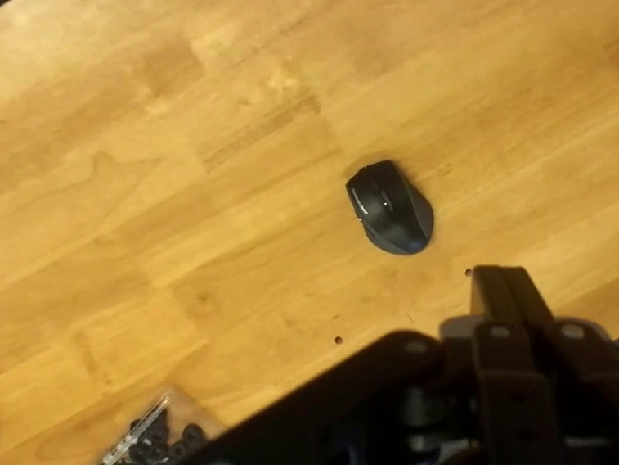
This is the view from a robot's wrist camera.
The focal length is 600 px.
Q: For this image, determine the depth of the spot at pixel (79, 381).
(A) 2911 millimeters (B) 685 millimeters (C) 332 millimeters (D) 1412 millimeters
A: B
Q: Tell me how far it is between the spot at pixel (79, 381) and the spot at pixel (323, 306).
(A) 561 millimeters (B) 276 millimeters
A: B
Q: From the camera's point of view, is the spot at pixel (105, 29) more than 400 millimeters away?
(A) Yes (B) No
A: A
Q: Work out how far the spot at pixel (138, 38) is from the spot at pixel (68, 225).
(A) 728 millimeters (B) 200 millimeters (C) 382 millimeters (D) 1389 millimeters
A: B
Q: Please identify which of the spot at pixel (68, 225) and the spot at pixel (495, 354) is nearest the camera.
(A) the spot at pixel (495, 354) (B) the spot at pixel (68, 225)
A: A
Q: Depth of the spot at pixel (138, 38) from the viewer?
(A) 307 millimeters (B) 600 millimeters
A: B
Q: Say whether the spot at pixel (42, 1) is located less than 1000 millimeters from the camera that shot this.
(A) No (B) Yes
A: B
